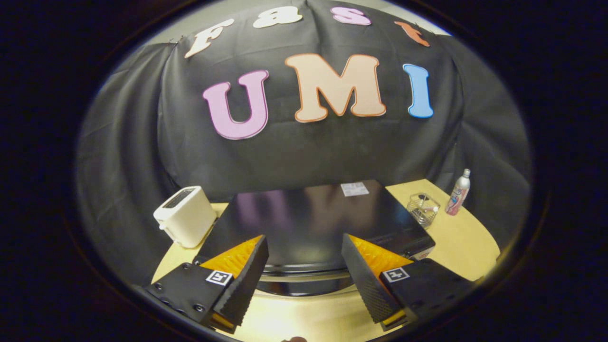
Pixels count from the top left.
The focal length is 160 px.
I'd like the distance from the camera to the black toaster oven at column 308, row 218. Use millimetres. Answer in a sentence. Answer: Looking through the camera, the black toaster oven at column 308, row 218 is about 228 millimetres away.
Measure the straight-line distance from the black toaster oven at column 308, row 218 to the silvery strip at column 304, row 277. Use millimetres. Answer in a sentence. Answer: The vector from the black toaster oven at column 308, row 218 to the silvery strip at column 304, row 277 has a length of 107 millimetres.
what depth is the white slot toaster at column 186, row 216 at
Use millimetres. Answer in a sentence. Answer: In this image, the depth of the white slot toaster at column 186, row 216 is roughly 328 millimetres.
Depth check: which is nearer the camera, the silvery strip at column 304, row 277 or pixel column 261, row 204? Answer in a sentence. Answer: Between the silvery strip at column 304, row 277 and pixel column 261, row 204, the one more in the foreground is the silvery strip at column 304, row 277.
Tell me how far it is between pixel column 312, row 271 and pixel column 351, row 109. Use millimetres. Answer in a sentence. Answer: The vector from pixel column 312, row 271 to pixel column 351, row 109 has a length of 545 millimetres.
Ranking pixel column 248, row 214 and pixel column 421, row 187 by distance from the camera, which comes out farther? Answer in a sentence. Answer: Comparing pixel column 421, row 187 and pixel column 248, row 214, the more distant object is pixel column 421, row 187.
